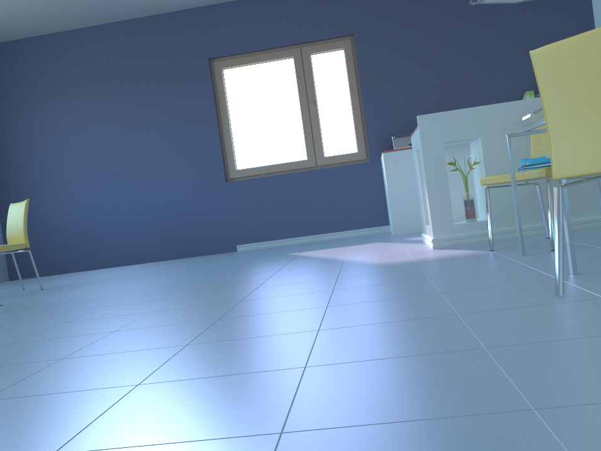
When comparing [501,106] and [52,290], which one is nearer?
[501,106]

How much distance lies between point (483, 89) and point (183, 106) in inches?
117

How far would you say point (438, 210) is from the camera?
3.34 meters

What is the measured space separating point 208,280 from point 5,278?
3678 millimetres

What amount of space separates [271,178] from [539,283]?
159 inches

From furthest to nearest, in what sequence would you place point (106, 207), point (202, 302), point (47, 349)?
point (106, 207)
point (202, 302)
point (47, 349)

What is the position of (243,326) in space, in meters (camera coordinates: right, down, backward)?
(-0.18, 0.32, -1.80)

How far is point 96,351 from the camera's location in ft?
5.67

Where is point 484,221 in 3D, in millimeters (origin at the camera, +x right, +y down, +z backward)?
(1087, -26, -3308)

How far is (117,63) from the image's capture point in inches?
228

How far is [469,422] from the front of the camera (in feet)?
2.74

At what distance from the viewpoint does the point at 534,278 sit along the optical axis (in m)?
1.93

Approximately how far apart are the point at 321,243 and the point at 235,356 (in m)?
3.76

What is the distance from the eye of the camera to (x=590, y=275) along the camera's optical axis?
185 cm

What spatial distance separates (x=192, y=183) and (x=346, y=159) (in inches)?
62.6

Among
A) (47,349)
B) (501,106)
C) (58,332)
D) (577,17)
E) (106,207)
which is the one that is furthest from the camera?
(106,207)

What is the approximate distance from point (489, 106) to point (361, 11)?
2.67 metres

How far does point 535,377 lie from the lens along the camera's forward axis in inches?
38.8

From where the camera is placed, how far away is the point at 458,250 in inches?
123

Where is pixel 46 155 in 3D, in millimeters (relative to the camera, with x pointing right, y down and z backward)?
(-2661, -739, -5932)

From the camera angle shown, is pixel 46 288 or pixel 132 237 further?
pixel 132 237

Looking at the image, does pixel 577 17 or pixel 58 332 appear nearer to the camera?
pixel 58 332

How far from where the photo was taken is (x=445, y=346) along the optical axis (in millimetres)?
1258
